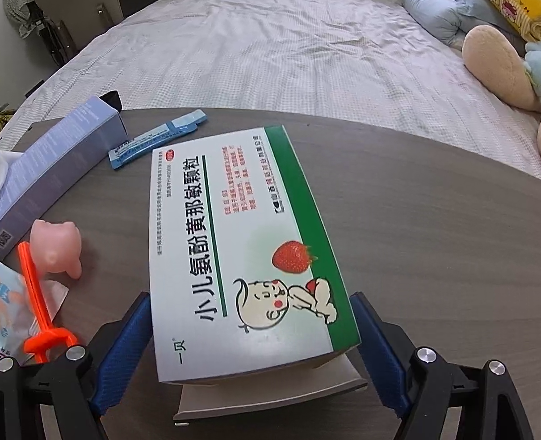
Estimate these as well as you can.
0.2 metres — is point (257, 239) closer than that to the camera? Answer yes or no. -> yes
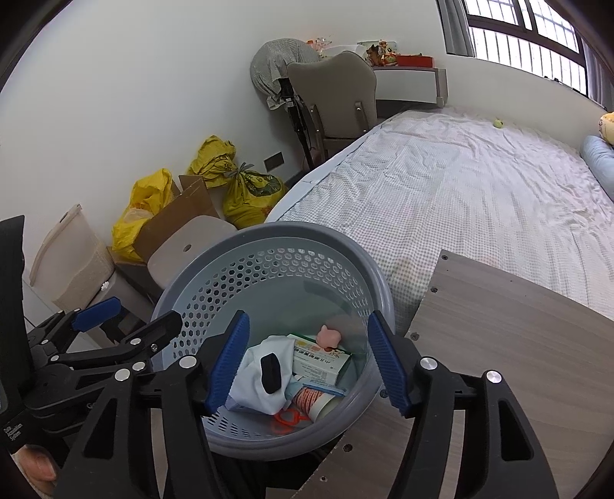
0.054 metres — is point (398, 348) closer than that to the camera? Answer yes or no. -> no
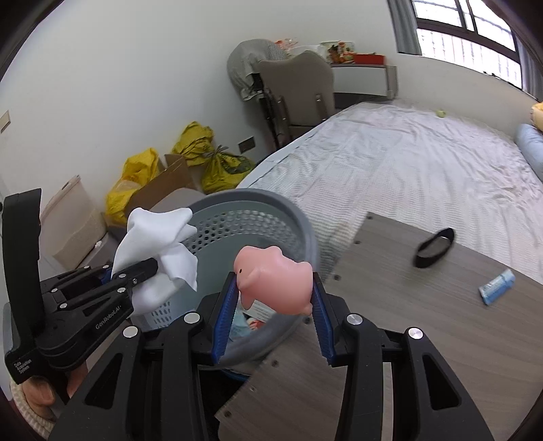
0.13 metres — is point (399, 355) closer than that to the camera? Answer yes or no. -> yes
